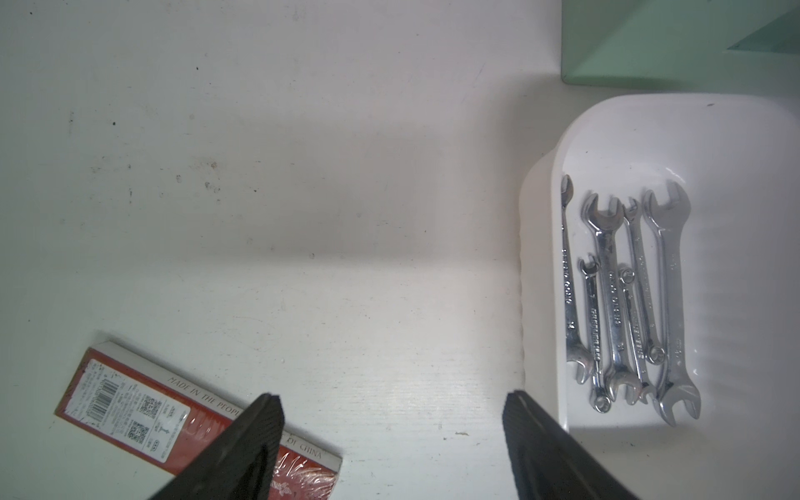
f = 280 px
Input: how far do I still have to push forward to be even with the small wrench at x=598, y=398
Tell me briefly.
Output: 8.2 centimeters in the pointing direction.
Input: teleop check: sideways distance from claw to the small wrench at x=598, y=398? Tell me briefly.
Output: My estimate is 15.7 centimeters right.
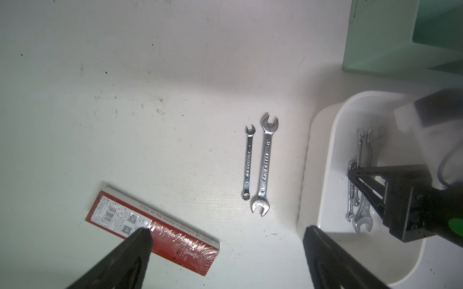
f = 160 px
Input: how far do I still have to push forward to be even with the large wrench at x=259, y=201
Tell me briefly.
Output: 13.1 centimeters in the pointing direction.
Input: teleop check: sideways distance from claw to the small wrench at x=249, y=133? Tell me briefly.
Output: My estimate is 3.1 centimeters right.
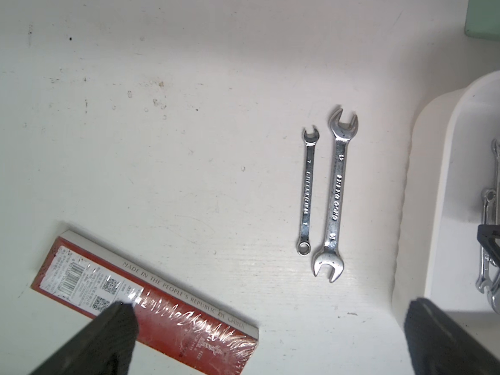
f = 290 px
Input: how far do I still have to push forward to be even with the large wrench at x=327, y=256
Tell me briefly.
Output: 13.7 centimeters in the pointing direction.
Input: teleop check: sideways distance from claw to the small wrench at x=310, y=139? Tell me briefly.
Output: My estimate is 3.3 centimeters right.
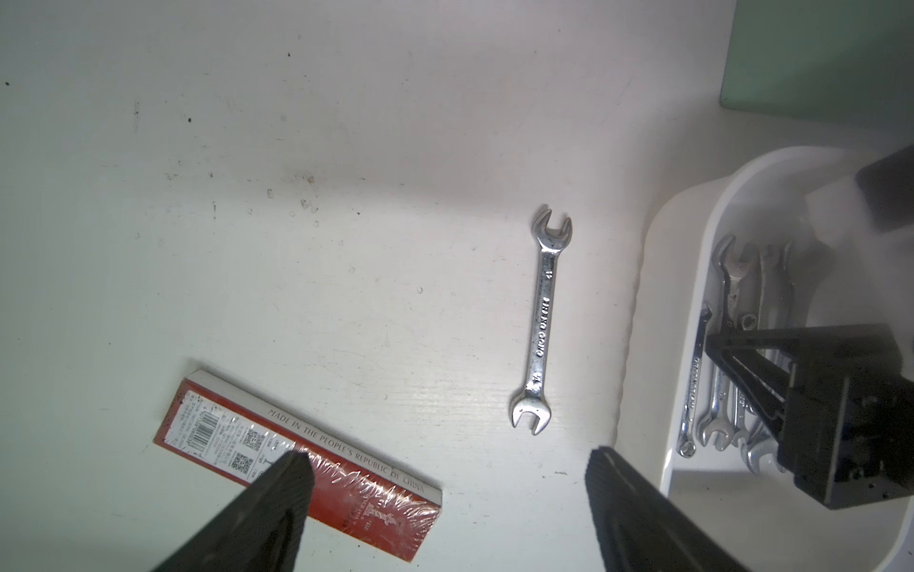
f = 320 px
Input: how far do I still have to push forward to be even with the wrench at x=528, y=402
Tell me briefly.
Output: 10.8 centimeters in the pointing direction.
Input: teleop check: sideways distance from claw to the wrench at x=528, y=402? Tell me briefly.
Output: My estimate is 5.5 centimeters right.
